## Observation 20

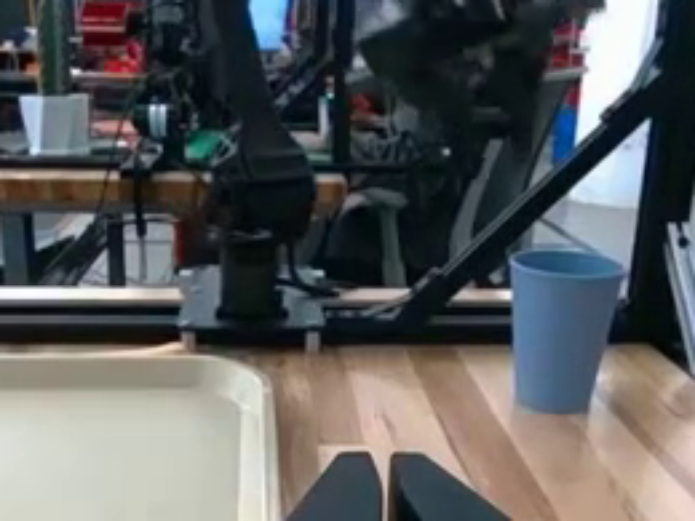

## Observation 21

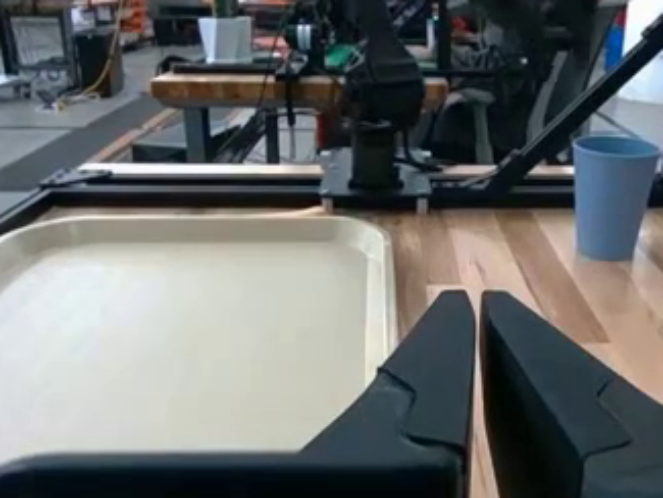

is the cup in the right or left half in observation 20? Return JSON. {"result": "right"}
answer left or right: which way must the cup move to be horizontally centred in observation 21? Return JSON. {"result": "left"}
